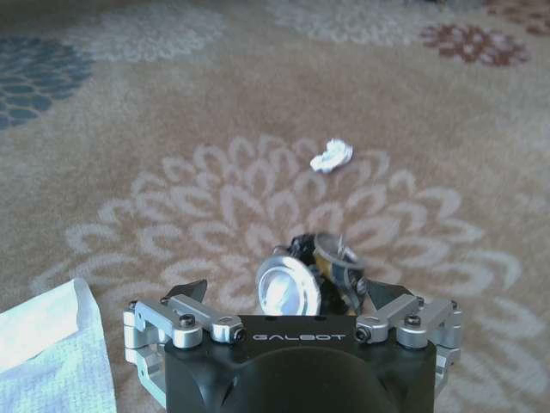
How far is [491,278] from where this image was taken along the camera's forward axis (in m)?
0.319

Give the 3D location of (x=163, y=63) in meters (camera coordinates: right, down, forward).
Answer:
(-0.196, -0.268, 0.611)

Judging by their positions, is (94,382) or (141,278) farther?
(141,278)

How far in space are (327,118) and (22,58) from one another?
57.0cm

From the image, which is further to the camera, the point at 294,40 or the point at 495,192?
the point at 294,40

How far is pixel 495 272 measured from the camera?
12.75 inches

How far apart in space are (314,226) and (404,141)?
20.4 cm

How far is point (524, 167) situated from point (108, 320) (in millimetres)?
509

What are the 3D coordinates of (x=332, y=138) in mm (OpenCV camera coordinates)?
(85, -98, 466)

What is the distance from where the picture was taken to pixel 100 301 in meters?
0.298

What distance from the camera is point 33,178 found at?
1.319ft

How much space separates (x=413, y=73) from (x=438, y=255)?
0.399 metres

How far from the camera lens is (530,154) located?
0.446 m

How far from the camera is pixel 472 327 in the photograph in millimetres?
287

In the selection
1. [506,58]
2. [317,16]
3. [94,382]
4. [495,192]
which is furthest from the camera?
[317,16]

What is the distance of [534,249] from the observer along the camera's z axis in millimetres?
342

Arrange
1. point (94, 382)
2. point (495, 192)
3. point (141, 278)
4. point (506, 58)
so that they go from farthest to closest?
point (506, 58), point (495, 192), point (141, 278), point (94, 382)

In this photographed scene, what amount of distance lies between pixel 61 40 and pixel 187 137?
0.441 m

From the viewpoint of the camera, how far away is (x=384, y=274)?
0.323 meters

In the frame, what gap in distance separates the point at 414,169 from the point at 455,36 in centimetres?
48.1

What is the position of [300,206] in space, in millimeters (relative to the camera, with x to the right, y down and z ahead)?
(33, -3, 381)

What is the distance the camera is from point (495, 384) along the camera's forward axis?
0.258 m

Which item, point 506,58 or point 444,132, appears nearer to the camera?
point 444,132
